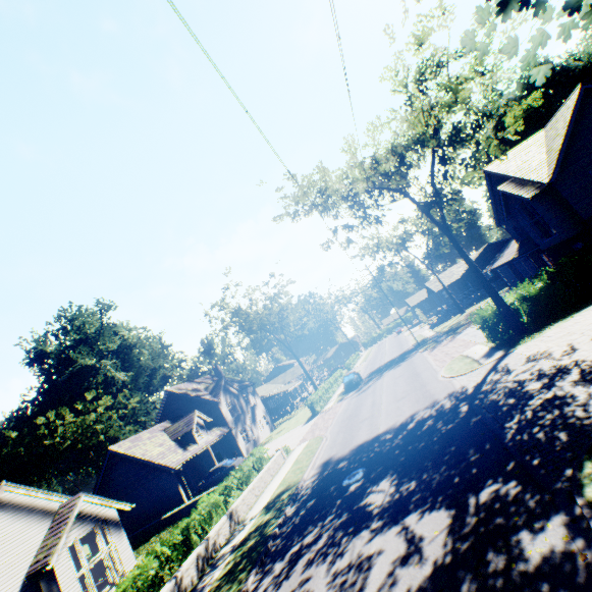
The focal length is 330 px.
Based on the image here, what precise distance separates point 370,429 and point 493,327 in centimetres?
951

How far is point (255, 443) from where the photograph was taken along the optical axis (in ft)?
132

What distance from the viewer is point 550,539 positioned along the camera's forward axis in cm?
572

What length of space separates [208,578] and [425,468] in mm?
9007

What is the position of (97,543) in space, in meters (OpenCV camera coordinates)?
(-12.64, 15.77, 21.50)

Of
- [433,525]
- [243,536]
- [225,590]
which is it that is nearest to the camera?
[433,525]

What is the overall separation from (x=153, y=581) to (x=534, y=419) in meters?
13.9

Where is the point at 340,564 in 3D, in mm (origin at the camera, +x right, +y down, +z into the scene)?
(1170, 6924, 8580)

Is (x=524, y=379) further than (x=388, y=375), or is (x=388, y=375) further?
(x=388, y=375)

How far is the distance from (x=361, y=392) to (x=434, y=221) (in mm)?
18408

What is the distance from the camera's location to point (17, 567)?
1661 centimetres

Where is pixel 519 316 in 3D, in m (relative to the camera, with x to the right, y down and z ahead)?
(13.06, 1.17, 18.85)

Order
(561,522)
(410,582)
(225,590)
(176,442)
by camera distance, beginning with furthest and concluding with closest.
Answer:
(176,442), (225,590), (410,582), (561,522)

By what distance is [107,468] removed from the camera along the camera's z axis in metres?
30.0

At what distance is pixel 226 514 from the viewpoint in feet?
52.8

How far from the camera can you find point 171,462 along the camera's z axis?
2845 cm

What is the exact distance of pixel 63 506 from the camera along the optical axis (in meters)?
19.2

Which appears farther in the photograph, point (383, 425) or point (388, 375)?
point (388, 375)

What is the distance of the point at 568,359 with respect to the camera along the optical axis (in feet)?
39.6

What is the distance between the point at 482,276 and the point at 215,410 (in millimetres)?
31486

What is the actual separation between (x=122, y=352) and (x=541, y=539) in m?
76.1

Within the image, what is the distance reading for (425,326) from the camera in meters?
61.6

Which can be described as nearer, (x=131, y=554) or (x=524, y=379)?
(x=524, y=379)
